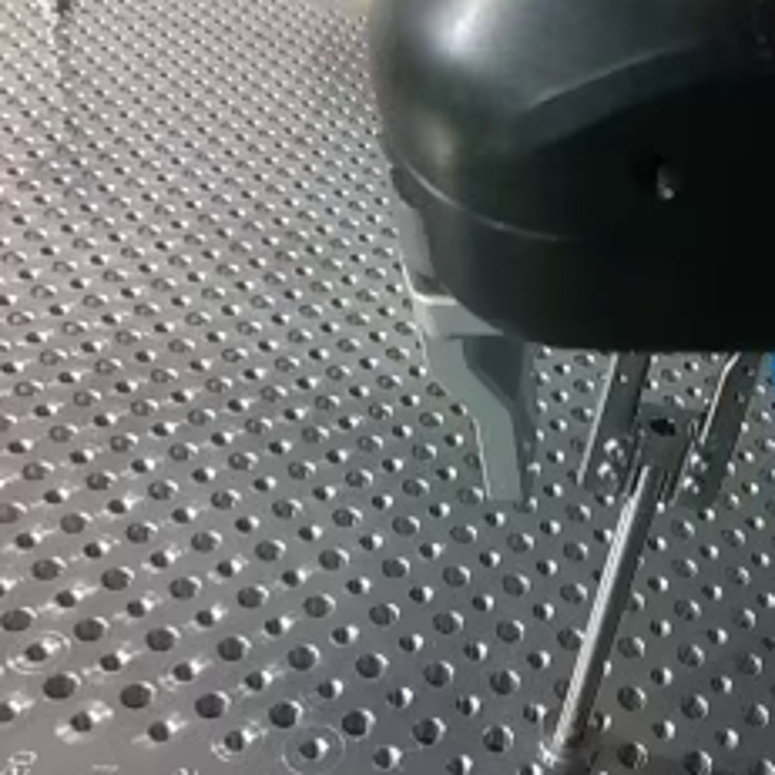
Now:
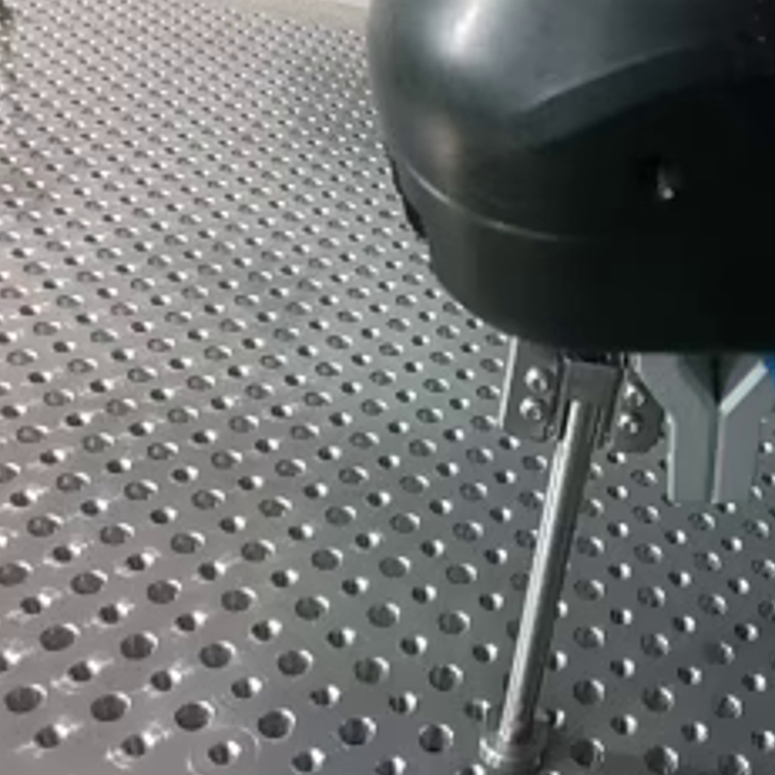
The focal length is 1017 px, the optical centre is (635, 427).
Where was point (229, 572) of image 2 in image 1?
[309, 578]
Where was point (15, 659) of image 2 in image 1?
[125, 658]
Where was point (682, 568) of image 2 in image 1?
[715, 582]
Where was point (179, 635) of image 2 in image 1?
[268, 639]
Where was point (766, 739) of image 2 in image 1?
out of view
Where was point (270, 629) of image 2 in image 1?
[348, 633]
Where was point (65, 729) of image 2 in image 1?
[175, 725]
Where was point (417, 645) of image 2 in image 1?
[478, 651]
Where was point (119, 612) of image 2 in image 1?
[213, 615]
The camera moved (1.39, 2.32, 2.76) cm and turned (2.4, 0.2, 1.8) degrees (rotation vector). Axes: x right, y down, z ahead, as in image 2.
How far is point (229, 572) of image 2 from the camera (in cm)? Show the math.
In image 1: (309, 578)
Lens distortion: small
Without the rotation = (309, 578) rotated by (-2.4, -0.2, -1.8) degrees = (308, 632)
Shift in x = 308 - 229 = 79 px
Pixels from centre = 308 - 635 = -327 px
Depth = (focal length × move right - pixels from centre × move ahead) / shift = (1017 × 1.39 - (-327) × 2.76) / 79 = (1413.63 - (-902.52)) / 79 = 2316.15 / 79 = 29.3 cm
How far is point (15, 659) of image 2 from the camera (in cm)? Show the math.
In image 1: (125, 658)
Lens distortion: small
Without the rotation = (125, 658) rotated by (-2.4, -0.2, -1.8) degrees = (123, 720)
Shift in x = 123 - 15 = 108 px
Pixels from centre = 123 - 635 = -512 px
Depth = (focal length × move right - pixels from centre × move ahead) / shift = (1017 × 1.39 - (-512) × 2.76) / 108 = (1413.63 - (-1413.12)) / 108 = 2826.75 / 108 = 26.2 cm
